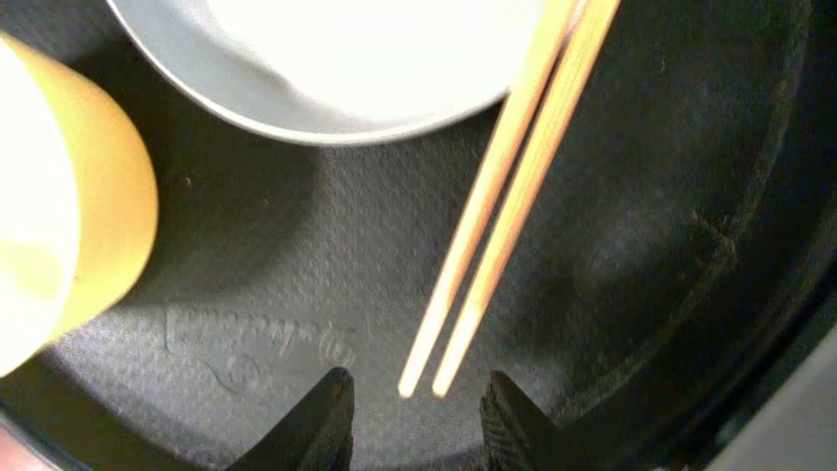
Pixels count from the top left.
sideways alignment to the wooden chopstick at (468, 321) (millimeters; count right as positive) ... 19
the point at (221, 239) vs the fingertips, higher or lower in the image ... higher
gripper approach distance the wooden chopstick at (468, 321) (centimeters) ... 5.1
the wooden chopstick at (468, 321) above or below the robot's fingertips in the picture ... above
